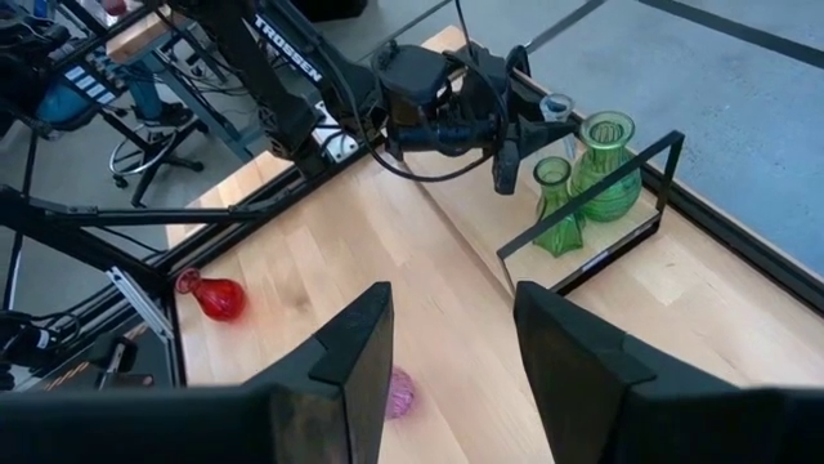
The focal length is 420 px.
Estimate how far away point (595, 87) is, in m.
1.812
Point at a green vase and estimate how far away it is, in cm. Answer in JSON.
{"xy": [608, 128], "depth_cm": 41.6}
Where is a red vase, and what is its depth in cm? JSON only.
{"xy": [219, 294], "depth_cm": 65.4}
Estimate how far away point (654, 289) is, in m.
0.486
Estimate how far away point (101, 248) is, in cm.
66.1
